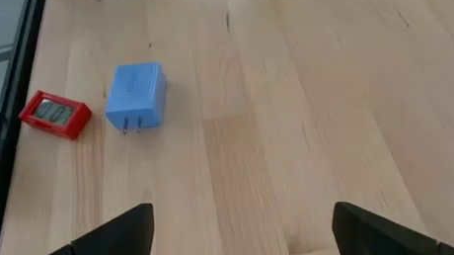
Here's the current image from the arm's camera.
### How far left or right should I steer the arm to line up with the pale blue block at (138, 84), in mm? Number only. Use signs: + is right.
-82

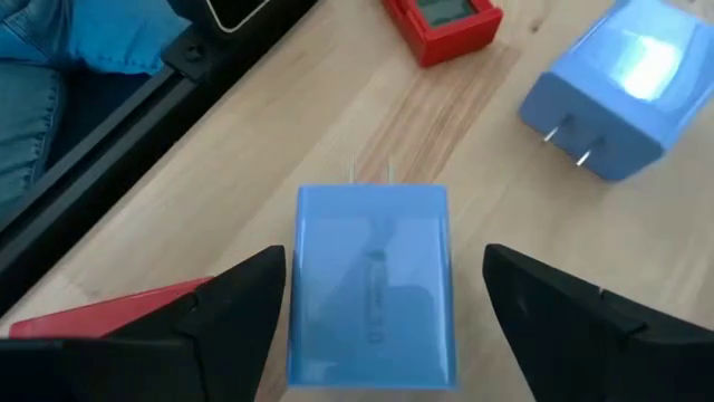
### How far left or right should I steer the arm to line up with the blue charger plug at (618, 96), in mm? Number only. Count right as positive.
75

